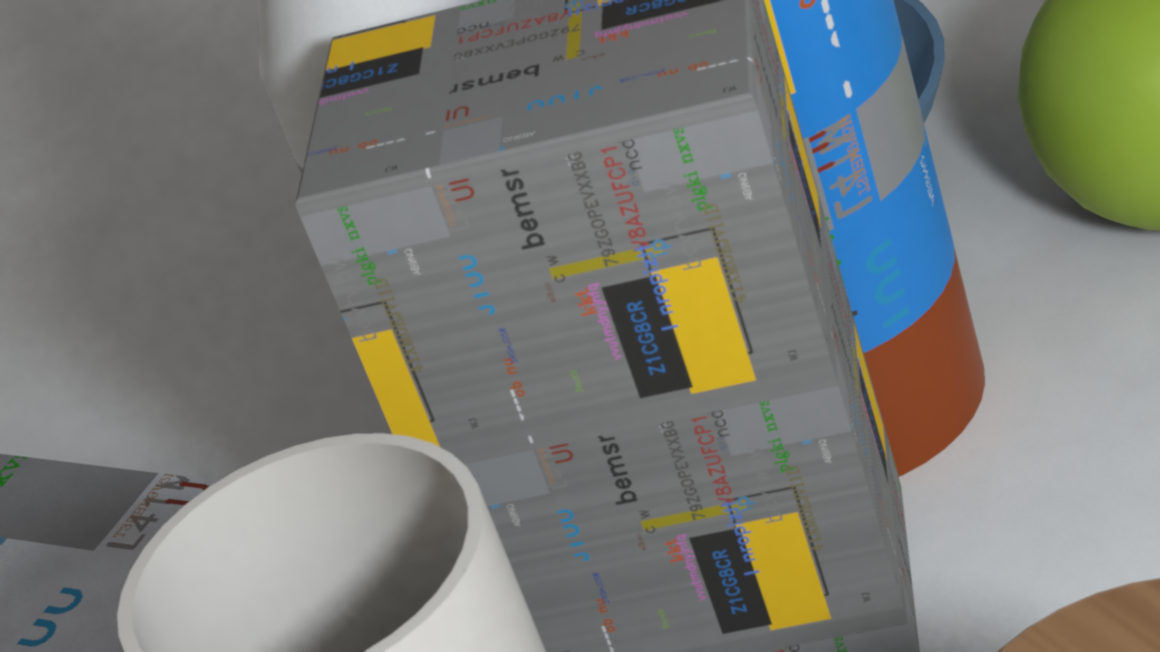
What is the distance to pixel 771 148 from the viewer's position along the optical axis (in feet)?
1.632

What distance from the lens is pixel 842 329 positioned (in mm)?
562

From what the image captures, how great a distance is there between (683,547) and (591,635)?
0.033 m

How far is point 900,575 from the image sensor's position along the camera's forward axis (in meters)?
0.572

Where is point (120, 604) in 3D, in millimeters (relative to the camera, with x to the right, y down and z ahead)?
(-89, 54, 492)

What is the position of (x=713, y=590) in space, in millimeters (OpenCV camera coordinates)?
(30, 59, 560)

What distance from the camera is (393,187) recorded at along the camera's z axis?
1.642 ft

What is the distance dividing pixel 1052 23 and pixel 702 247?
18.9 centimetres

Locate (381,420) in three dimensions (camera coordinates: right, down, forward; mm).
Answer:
(-56, 27, 715)

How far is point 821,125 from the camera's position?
574 millimetres

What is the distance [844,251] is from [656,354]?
0.087 meters

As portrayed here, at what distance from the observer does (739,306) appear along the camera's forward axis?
1.689 ft

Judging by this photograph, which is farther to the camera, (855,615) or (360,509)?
(855,615)

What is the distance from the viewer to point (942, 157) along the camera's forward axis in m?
0.740

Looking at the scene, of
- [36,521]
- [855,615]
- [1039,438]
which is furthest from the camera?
[36,521]

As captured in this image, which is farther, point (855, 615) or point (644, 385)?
point (855, 615)

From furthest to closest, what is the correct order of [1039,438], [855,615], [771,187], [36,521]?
[36,521]
[1039,438]
[855,615]
[771,187]

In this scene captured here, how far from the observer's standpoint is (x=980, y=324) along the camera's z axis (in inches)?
26.42

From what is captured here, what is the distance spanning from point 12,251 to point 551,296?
0.389m

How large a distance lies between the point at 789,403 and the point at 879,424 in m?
0.080

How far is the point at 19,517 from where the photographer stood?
2.327 ft

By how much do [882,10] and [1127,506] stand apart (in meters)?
0.131

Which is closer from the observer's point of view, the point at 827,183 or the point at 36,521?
the point at 827,183
